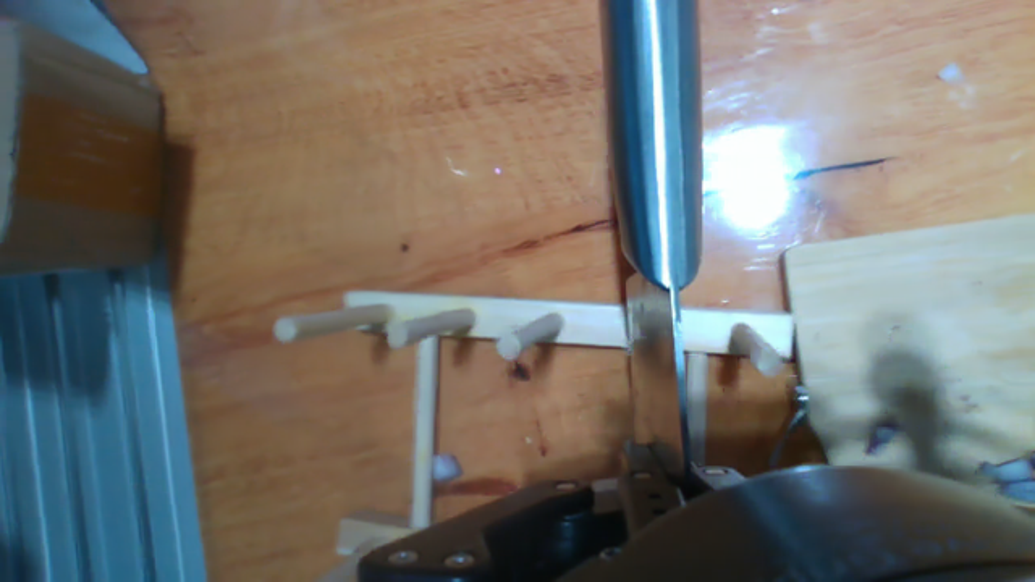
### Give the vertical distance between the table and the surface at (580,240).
roughly 0.0 centimetres

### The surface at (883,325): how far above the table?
roughly 1.8 centimetres

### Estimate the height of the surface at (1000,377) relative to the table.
roughly 1.9 centimetres

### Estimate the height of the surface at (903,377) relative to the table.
roughly 1.9 centimetres

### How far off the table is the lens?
roughly 35.9 centimetres

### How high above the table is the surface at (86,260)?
roughly 4.4 centimetres

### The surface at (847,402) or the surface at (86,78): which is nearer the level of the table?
the surface at (847,402)

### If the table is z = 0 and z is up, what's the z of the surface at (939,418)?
roughly 1.9 centimetres

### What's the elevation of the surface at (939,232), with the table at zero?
roughly 1.6 centimetres

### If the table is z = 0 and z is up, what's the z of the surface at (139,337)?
roughly 0.0 centimetres

